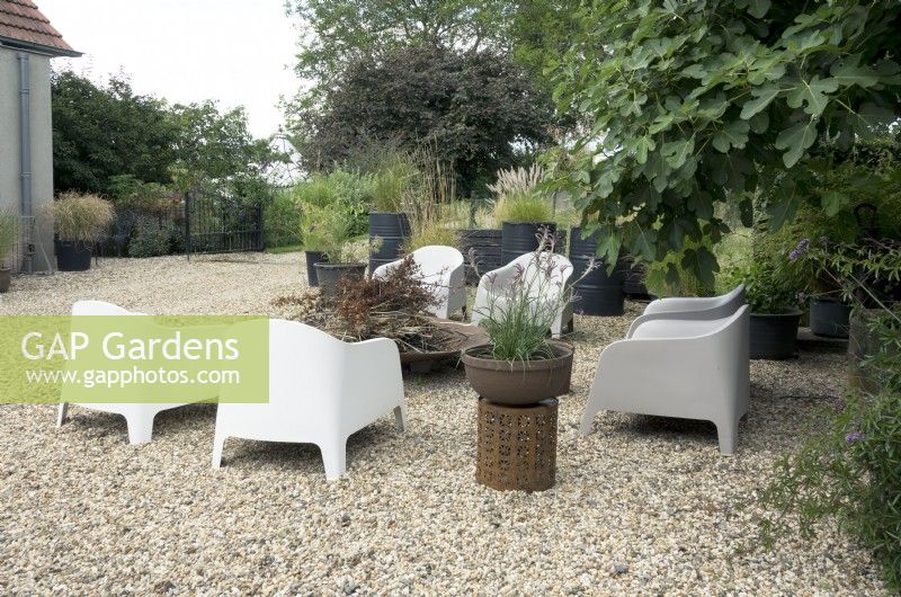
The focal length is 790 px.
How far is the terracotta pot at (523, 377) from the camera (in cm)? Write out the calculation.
Opposite edges: (465, 376), (571, 370)
Real span ≈ 38.0 cm
Span in pixels = √((571 − 465)² + (376 − 370)²) = 106 px
Depth = focal length × real span / span in pixels = 790 × 38.0 / 106 = 283.2 cm
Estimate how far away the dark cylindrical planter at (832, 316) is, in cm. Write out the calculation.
Opposite edges: (809, 319), (849, 319)
Real span ≈ 29.7 cm
Span in pixels = 849 − 809 = 40 px
Depth = focal length × real span / span in pixels = 790 × 29.7 / 40 = 586.6 cm
